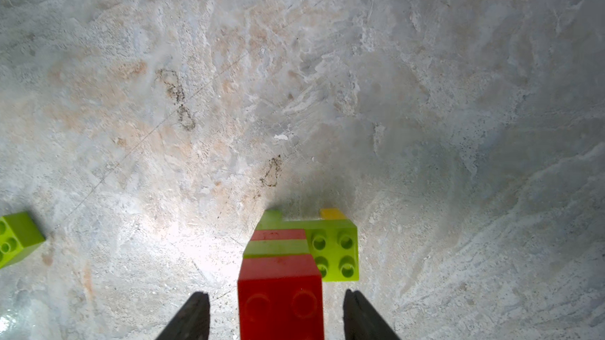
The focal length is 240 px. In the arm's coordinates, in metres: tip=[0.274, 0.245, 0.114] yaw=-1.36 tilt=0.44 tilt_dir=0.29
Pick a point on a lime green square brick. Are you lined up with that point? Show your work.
Lime green square brick: pixel (14, 237)
Going straight down, the gripper lands at: (278, 227)
Gap right in the image ≈ -0.222 m
Gap up in the image ≈ -0.009 m
Image right, in the arm's axes = (cos(yaw), sin(yaw)) = (cos(-1.36), sin(-1.36)) = (0.209, -0.978)
Image up, in the arm's axes = (-sin(yaw), cos(yaw)) = (0.978, 0.209)
Move = gap right · image right + gap up · image up = -0.222 · (0.209, -0.978) + (-0.009) · (0.978, 0.209) = (-0.055, 0.215) m
Goal = tip + move = (0.274, 0.245) + (-0.055, 0.215) = (0.219, 0.460) m
Length of the move = √((-0.055)² + 0.215²) = 0.222 m
Lined up (within 0.02 m)? 0.222 ≥ 0.02, so no
